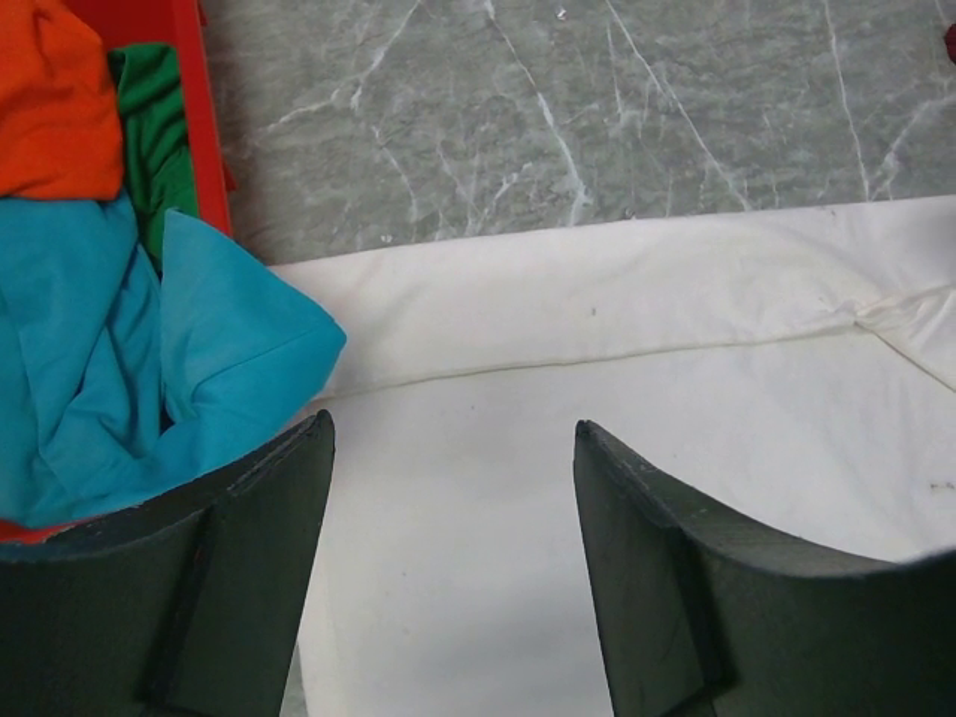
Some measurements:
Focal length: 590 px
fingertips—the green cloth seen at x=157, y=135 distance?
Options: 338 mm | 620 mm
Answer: 338 mm
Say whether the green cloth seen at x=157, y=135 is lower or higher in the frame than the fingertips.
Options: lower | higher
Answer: higher
